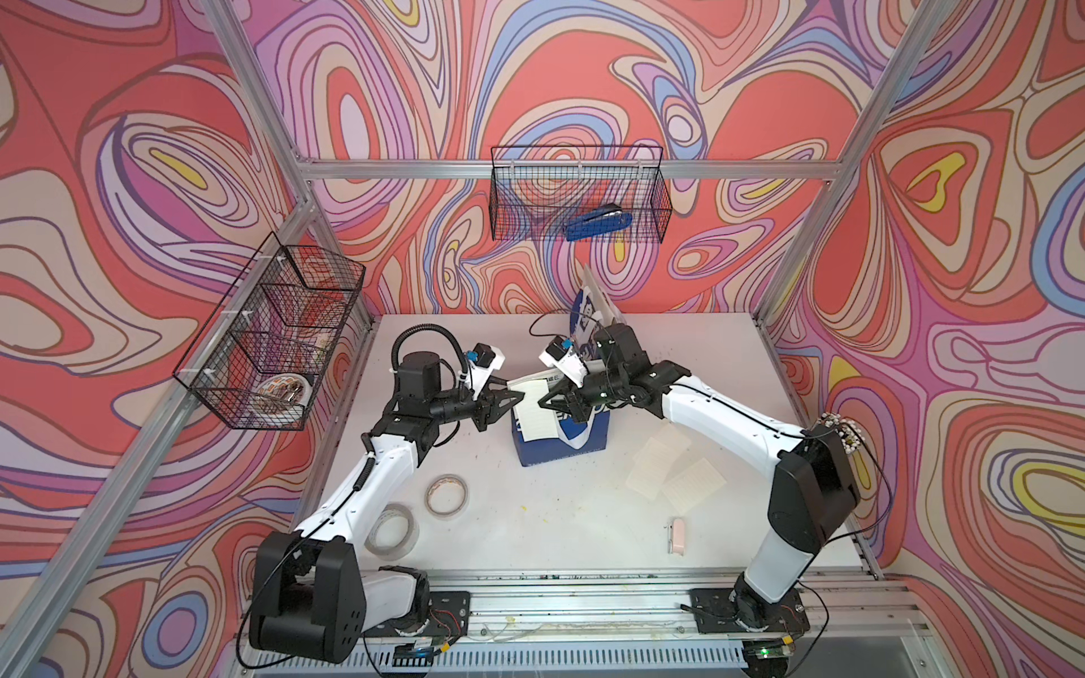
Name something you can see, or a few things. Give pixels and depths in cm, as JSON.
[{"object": "pink white mini stapler", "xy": [678, 525], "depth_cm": 82.0}, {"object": "blue stapler in basket", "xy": [606, 219], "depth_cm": 90.8}, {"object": "beige tape roll", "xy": [446, 495], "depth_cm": 89.0}, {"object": "clear tape roll", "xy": [395, 534], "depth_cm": 83.3}]
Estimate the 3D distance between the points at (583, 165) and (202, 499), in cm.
93.4
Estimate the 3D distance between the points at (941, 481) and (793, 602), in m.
0.33
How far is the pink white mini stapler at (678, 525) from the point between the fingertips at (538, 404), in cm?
36.8
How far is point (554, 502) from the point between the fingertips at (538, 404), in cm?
24.0
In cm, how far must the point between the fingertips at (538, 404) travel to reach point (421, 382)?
24.5
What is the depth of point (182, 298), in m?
0.64
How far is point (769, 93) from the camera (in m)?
0.82
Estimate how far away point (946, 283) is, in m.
0.69
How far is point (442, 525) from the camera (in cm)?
85.8
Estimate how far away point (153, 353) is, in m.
0.59
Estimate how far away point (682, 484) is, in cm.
90.9
